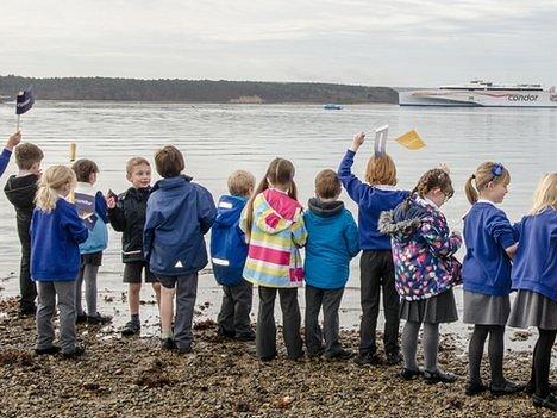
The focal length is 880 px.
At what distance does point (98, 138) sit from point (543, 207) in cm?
4073

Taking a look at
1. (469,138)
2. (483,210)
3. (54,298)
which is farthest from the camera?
(469,138)

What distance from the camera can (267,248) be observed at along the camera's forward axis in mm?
7756

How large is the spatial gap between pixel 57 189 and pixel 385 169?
2.84 m

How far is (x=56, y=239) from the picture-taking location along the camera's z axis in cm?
773

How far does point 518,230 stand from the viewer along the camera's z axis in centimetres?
654

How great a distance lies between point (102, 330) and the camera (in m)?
9.00

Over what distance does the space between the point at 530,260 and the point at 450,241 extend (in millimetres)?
794

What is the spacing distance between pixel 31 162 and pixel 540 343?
5013 mm

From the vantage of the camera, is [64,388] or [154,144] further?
[154,144]

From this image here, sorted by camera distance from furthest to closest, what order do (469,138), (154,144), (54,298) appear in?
(469,138) → (154,144) → (54,298)

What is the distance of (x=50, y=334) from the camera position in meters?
7.96

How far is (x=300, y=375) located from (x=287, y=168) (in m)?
1.78

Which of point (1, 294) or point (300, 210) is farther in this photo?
point (1, 294)

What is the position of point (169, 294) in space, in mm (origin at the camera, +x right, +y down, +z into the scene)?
(-1002, 789, 8126)

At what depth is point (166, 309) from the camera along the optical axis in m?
8.15

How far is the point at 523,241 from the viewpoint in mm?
6436

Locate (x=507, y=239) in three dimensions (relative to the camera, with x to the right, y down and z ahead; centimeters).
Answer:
(170, 23, 648)

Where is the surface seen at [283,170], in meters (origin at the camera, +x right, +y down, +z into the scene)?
(0.05, -0.33, 7.64)

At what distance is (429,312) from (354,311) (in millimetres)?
3344

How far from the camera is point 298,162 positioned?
102 feet

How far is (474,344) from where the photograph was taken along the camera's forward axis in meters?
6.75
